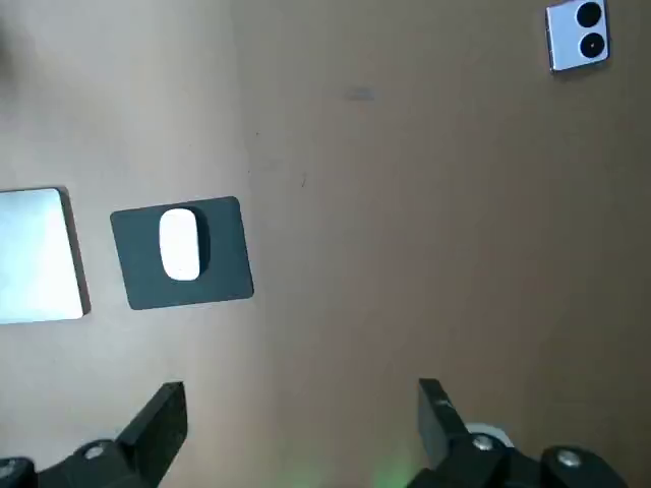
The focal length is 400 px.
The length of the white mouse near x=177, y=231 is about 0.11 metres.
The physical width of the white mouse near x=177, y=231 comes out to 0.06 metres.
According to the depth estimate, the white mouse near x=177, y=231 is 0.60 metres from the camera.
